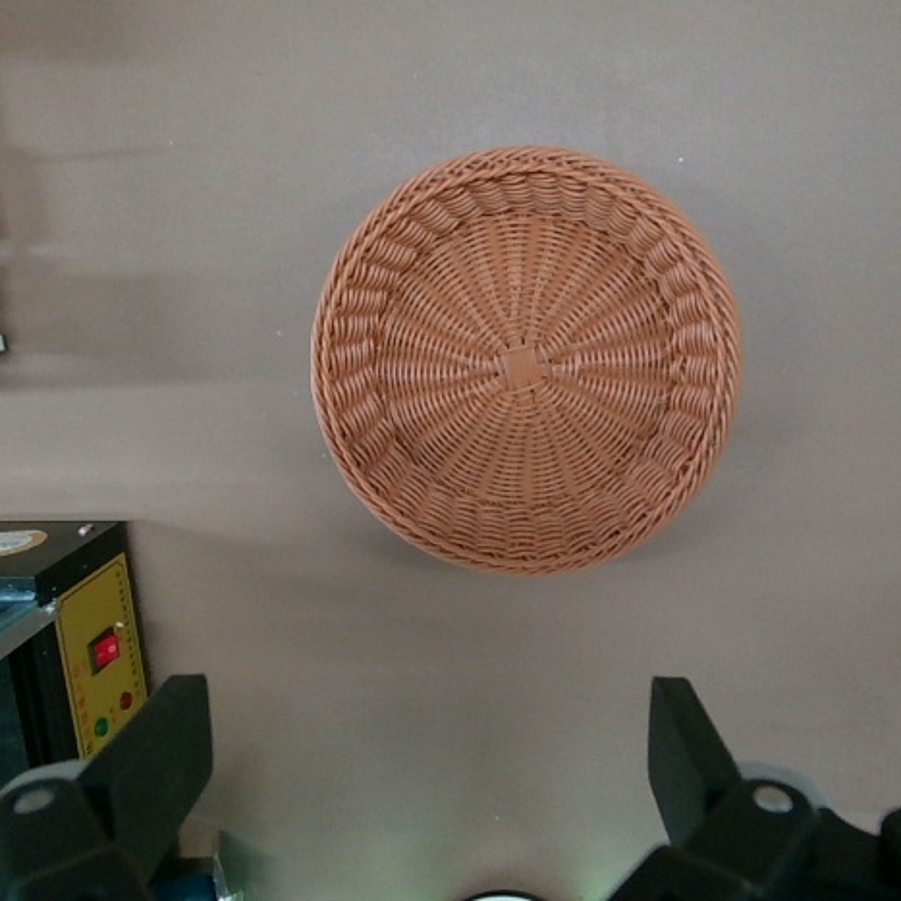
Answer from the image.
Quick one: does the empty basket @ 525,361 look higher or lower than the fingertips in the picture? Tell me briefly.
In the picture, the empty basket @ 525,361 appears higher than the fingertips.
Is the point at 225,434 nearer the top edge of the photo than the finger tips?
Yes.
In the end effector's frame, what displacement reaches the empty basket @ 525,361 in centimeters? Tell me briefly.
Roughly 4.0 centimetres right, 5.0 centimetres up and 40.3 centimetres forward.
